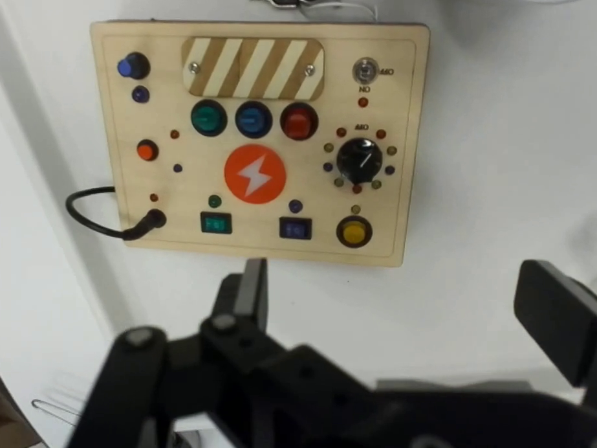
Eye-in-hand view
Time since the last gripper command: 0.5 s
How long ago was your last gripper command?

Your last gripper command was 0.5 s ago.

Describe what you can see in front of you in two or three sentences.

A wooden panel fitted with buttons, switches, a dial and small lights lies on a white surface. A short black cable is plugged into it near one corner, and a striped wooden piece is screwed on near one edge. Dark gripper parts are visible at the bottom and right of the view.

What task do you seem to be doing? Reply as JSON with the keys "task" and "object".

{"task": "possibly operating the controls on a panel", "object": "wooden board with buttons and switches"}

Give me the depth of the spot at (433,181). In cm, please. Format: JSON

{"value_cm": 30.6}

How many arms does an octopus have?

An octopus has eight arms.

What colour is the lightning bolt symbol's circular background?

The circle behind the lightning bolt is orange-red.

